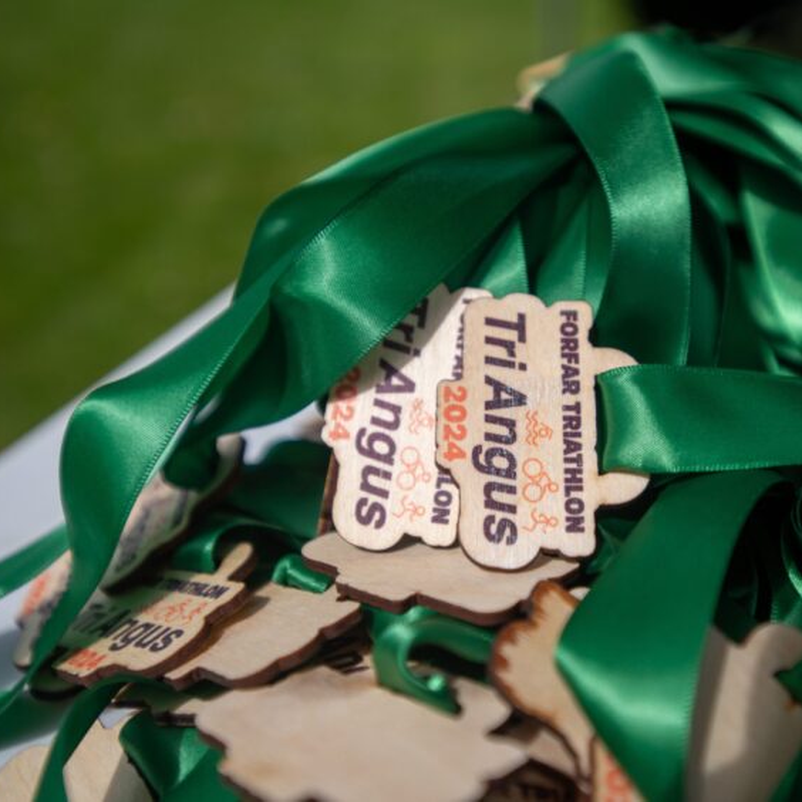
What is the distance between the camera and the wooden medal @ (430, 579) (millimetres)? Answer in a sentence.
From the look of it, the wooden medal @ (430, 579) is 405 millimetres from the camera.

How much distance separates the camera from the surface at (725, 113) (millimetres)? Answer in a sentence.
From the look of it, the surface at (725, 113) is 493 millimetres from the camera.

Is it the surface at (403, 177) or the surface at (670, 541) that's farther from the camera? Answer in a sentence.
Of the surface at (403, 177) and the surface at (670, 541), the one sitting further away is the surface at (403, 177).

